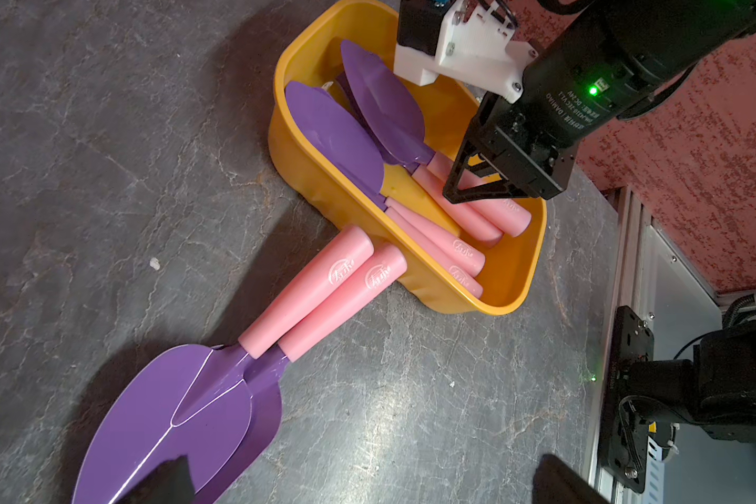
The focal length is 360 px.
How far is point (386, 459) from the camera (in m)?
0.27
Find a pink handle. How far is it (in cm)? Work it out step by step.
Location: (336, 261)
Opposite edges: (246, 350), (365, 234)
Size in pixels = √((365 - 246)² + (350 - 234)²) = 166 px
Real size ≈ 10.1 cm
Distance from the camera = focal length × real size / size in pixels = 360 × 10.1 / 166 = 21.9 cm
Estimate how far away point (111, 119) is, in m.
0.23
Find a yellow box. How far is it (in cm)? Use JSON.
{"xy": [360, 20], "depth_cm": 28.8}
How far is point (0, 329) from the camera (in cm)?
18.1
